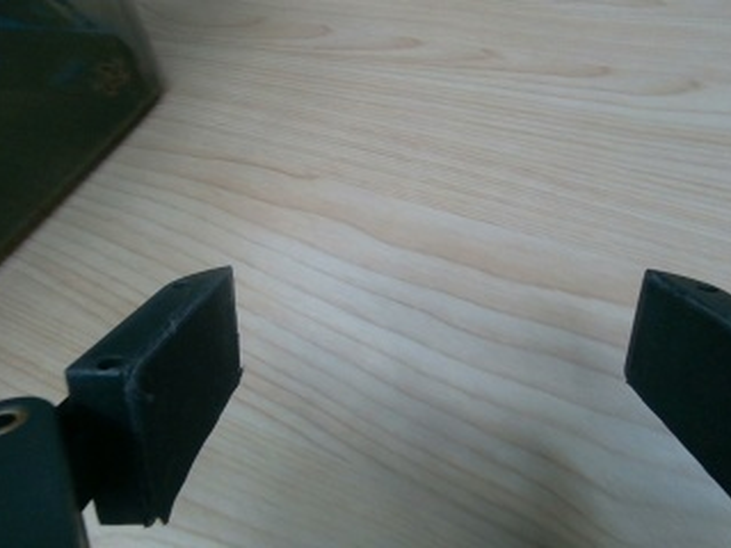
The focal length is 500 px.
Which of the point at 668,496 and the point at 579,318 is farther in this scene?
the point at 579,318

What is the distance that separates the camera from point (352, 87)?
217 mm

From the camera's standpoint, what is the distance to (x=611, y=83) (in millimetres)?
193

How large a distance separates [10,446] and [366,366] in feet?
0.30

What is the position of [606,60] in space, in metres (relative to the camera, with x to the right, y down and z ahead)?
(0.100, -0.089, 0.202)

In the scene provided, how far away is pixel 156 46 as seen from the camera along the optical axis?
0.872 feet

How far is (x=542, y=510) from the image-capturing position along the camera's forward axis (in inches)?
4.40

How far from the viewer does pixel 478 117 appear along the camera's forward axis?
0.632 ft

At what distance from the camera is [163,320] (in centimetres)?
7.4

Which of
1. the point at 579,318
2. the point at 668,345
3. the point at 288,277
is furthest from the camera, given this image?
the point at 288,277

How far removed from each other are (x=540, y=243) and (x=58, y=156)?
0.18 metres

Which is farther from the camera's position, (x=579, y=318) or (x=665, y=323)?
(x=579, y=318)

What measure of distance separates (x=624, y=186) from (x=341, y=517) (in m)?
0.13

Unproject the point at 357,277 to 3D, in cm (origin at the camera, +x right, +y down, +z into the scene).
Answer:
(-0.2, 0.1, 15.7)

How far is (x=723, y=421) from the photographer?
7.3 centimetres

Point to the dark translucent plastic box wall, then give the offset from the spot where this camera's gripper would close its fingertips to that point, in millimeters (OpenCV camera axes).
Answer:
(1, 138), offset (-140, -54, 65)

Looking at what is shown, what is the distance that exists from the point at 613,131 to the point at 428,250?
0.09 meters

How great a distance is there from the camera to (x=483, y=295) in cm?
14.7
